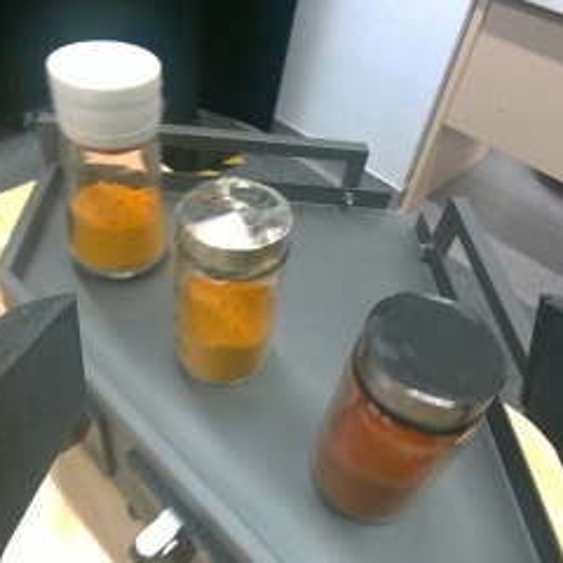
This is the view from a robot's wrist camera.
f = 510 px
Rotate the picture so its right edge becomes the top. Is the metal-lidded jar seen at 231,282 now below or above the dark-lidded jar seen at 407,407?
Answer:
below
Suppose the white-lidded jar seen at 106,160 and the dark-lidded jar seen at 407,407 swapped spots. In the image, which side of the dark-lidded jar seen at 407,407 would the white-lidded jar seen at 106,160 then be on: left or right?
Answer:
right
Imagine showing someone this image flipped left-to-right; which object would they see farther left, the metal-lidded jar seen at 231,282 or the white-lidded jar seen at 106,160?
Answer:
the metal-lidded jar
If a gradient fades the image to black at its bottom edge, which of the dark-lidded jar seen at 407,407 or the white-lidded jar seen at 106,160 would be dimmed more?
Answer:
the dark-lidded jar
